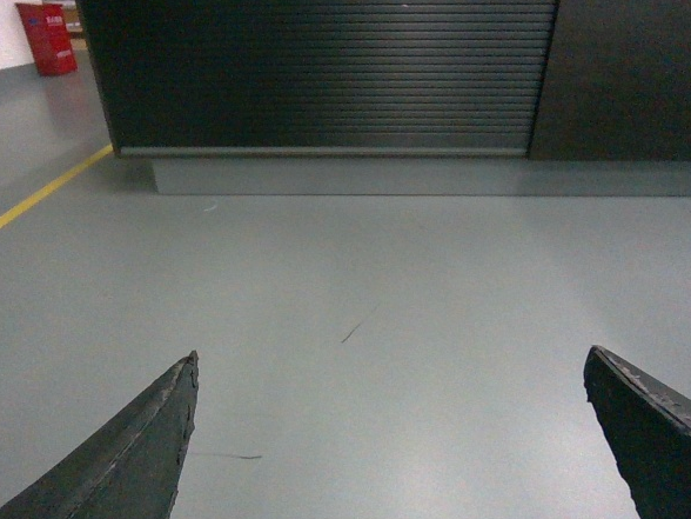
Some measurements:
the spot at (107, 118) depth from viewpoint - 1.44 metres.
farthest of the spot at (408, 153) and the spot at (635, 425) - The spot at (408, 153).
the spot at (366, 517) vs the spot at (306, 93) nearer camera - The spot at (366, 517).
